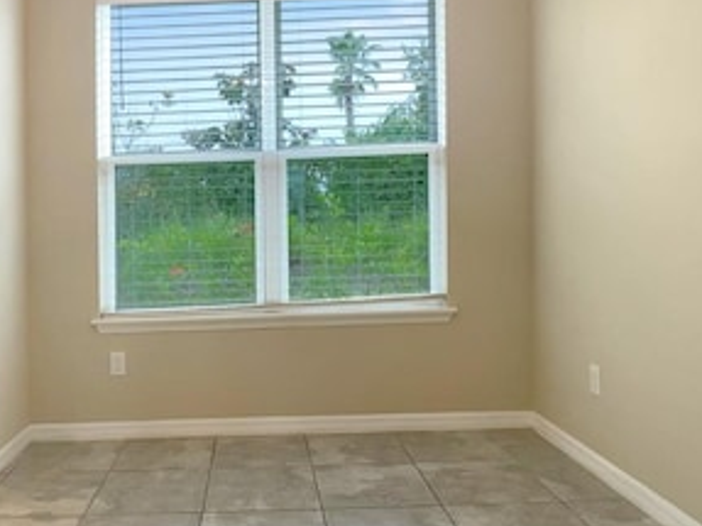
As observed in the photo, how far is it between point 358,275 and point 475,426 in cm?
105

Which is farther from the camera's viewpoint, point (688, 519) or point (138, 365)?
point (138, 365)

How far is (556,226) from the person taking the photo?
358 centimetres

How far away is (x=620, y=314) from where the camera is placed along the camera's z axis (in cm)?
298

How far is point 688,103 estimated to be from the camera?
248cm

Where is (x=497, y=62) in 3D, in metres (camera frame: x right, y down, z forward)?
(0.76, -1.09, 3.86)

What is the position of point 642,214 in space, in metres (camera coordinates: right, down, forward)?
(1.08, -0.18, 2.78)

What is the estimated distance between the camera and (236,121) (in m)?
3.72

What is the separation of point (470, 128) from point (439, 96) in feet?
0.83

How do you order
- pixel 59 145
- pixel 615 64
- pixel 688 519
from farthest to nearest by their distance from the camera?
pixel 59 145 > pixel 615 64 > pixel 688 519

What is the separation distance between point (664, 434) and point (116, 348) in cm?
258

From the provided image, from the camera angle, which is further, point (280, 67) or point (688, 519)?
point (280, 67)

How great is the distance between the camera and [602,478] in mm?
3070

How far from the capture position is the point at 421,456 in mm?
3353

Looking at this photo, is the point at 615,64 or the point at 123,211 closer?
the point at 615,64

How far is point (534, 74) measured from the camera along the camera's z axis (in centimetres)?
381

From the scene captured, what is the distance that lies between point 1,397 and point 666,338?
284cm

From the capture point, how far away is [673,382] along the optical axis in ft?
8.51

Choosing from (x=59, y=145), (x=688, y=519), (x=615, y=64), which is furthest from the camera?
(x=59, y=145)

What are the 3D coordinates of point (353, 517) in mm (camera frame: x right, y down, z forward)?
(-10, 974, 2584)

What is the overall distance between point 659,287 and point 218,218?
7.08ft

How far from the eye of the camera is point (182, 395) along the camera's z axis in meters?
3.60

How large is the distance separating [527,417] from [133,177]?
255 centimetres
